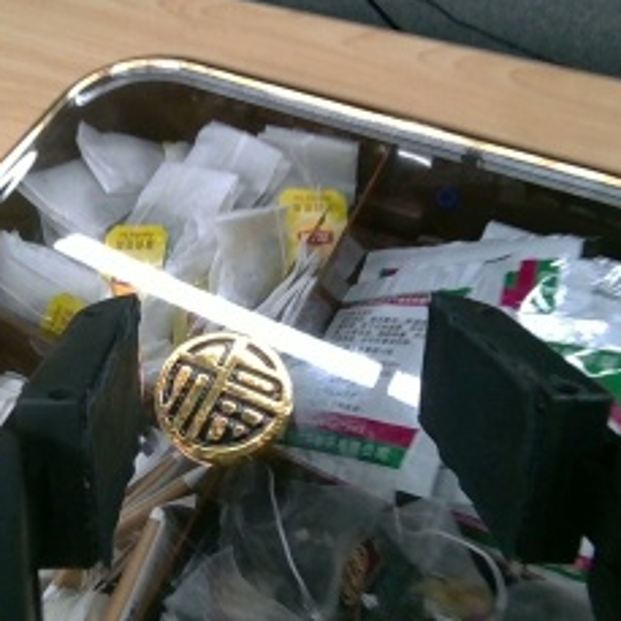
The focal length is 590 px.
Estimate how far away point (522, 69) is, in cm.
30.5
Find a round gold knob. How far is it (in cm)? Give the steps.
Location: (223, 394)
Edge pixels: (155, 397), (291, 397)
Size in pixels = 291 - 155 = 136 px
Actual size ≈ 3.2 cm
Distance from the camera = focal length × actual size / size in pixels = 590 × 3.2 / 136 = 13.9 cm
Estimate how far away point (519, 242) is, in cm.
20.4
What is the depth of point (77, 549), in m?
0.073
